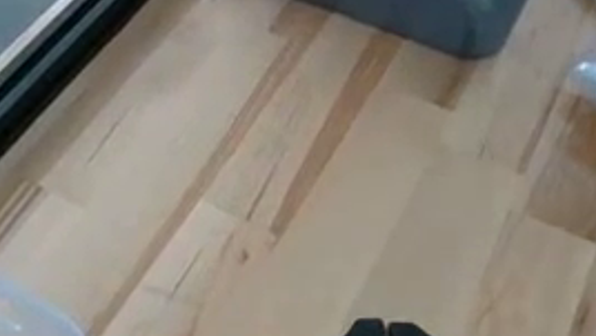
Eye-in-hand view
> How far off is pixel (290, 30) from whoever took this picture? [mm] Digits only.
416
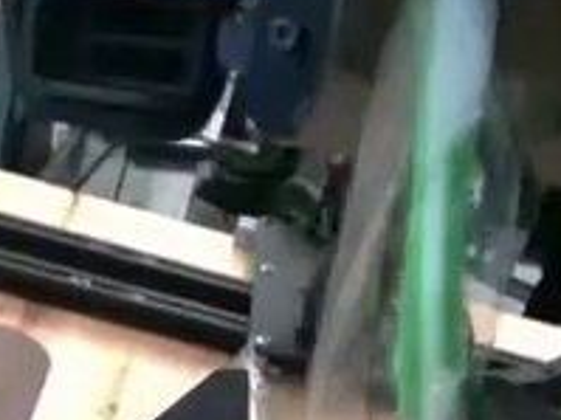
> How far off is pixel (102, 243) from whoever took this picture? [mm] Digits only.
661
